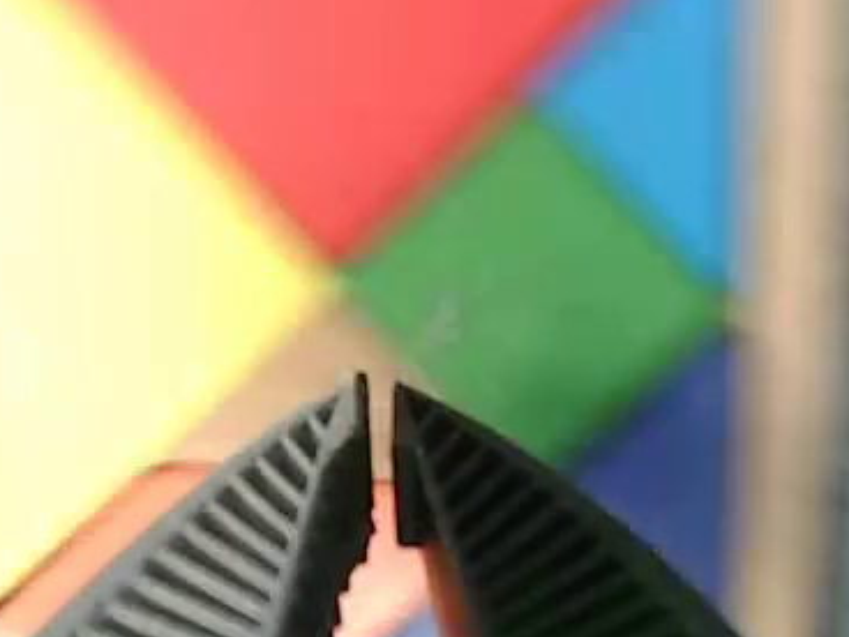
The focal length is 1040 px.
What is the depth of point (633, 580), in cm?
9.3
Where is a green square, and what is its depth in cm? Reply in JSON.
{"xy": [520, 289], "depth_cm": 13.0}
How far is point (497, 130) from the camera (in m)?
0.128
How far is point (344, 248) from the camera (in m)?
0.131
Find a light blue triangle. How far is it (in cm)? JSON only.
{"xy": [644, 93], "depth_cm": 12.7}
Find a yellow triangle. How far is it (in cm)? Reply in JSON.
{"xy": [104, 273], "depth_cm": 13.3}
